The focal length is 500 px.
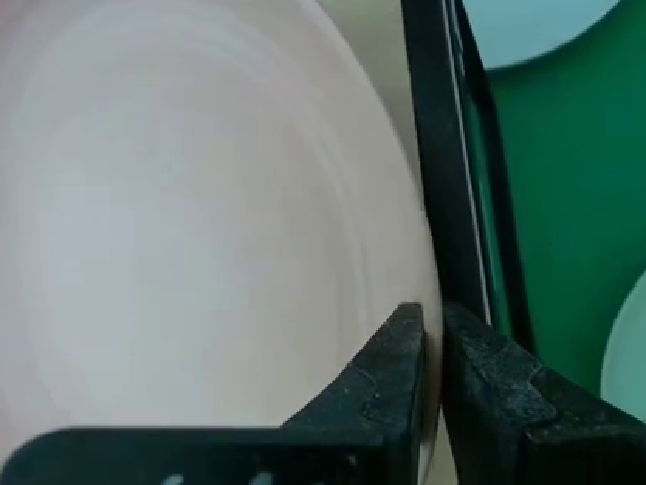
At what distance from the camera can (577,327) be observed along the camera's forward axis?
0.823ft

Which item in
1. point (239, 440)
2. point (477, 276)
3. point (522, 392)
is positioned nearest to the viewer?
point (239, 440)

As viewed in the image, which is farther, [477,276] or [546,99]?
[546,99]

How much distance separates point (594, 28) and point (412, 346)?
28.0 centimetres

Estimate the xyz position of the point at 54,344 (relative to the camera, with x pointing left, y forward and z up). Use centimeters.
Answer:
(9.6, 19.3, -3.7)

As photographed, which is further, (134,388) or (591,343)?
(591,343)

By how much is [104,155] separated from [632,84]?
0.872ft

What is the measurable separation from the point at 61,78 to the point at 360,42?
0.317 feet

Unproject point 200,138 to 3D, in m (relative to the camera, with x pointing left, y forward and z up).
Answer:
(0.036, 0.157, 0.031)

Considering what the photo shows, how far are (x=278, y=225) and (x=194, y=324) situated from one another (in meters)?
0.047

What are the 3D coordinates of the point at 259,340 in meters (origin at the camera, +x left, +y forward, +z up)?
(0.018, 0.153, -0.029)

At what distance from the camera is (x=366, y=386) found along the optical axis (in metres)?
0.069

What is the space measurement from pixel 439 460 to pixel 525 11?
270 millimetres

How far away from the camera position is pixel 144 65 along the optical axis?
155 millimetres

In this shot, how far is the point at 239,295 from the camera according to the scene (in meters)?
0.157

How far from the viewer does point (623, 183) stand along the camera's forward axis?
0.254 m

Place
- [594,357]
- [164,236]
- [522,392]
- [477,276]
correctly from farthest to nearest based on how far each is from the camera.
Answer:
1. [594,357]
2. [164,236]
3. [477,276]
4. [522,392]

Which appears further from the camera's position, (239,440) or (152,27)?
(152,27)

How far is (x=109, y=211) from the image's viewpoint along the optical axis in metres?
0.184

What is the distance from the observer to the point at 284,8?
0.373 feet

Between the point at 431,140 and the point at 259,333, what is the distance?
0.248 feet

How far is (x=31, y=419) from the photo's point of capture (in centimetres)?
19.2

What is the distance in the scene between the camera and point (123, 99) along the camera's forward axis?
0.543 ft
